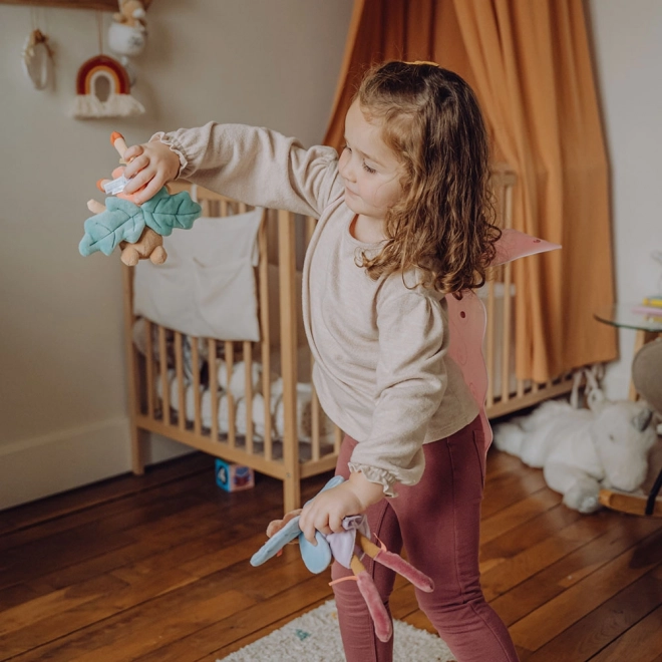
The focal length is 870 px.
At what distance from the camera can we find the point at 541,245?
120 centimetres

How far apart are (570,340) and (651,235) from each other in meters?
0.45

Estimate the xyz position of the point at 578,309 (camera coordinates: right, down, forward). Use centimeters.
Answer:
(80, -7, 283)

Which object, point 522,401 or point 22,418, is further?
point 522,401

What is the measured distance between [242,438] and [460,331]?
1259mm

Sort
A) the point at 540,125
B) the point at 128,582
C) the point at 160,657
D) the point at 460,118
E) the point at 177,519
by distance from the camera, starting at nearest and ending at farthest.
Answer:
1. the point at 460,118
2. the point at 160,657
3. the point at 128,582
4. the point at 177,519
5. the point at 540,125

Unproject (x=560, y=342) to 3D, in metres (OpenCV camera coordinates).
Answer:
(0.73, 0.04, 2.76)

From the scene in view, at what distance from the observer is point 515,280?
8.86ft

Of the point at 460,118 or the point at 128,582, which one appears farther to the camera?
the point at 128,582

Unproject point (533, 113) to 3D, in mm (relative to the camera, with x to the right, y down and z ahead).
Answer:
(622, -669, 2678)

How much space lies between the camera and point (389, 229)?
1032 millimetres

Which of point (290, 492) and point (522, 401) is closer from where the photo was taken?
point (290, 492)

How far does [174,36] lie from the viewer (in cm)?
247

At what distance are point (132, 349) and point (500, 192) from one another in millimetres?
1159

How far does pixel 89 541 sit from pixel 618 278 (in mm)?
1935

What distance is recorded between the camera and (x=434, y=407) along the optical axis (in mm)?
992

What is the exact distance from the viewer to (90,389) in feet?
8.03

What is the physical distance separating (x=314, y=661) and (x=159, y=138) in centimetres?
96

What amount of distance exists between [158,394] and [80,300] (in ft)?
1.13

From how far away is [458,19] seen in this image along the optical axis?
2568 millimetres

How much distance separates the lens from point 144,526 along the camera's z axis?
84.4 inches

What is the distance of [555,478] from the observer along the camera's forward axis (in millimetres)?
2342

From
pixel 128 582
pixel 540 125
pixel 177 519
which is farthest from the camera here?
pixel 540 125
